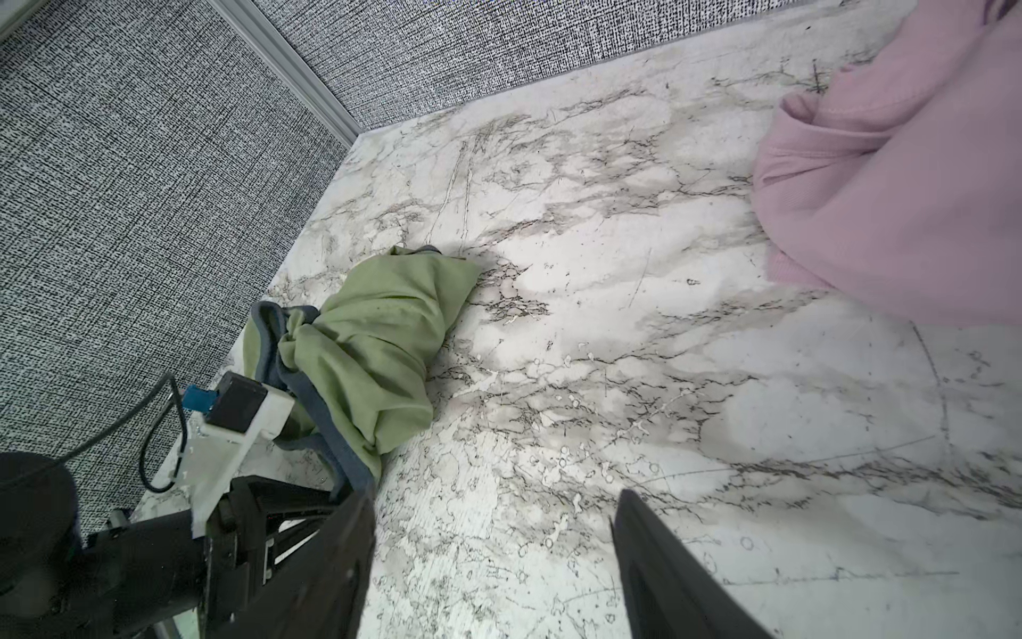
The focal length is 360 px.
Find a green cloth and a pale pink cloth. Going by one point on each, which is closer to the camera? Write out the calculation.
Green cloth: at (363, 351), depth ≈ 30.0 cm
Pale pink cloth: at (889, 171), depth ≈ 17.0 cm
Compare the depths: 17.0 < 30.0
Closer to the camera: pale pink cloth
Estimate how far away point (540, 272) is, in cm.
33.9
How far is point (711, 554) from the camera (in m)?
0.193
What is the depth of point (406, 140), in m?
0.610
